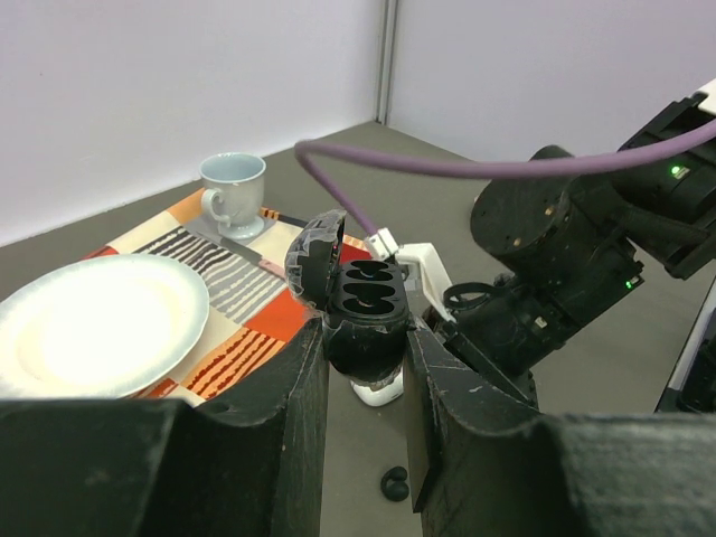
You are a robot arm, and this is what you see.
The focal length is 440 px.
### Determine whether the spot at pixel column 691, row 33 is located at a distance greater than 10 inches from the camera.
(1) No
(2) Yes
2

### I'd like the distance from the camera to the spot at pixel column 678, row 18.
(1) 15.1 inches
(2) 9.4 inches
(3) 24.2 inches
3

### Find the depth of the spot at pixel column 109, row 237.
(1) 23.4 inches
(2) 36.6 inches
1

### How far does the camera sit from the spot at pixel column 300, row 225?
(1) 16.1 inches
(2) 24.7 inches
2

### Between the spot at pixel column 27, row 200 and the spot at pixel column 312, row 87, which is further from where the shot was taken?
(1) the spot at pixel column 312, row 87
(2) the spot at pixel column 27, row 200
1

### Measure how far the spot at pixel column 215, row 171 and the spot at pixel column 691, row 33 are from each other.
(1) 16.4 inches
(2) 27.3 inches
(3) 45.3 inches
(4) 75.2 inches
2

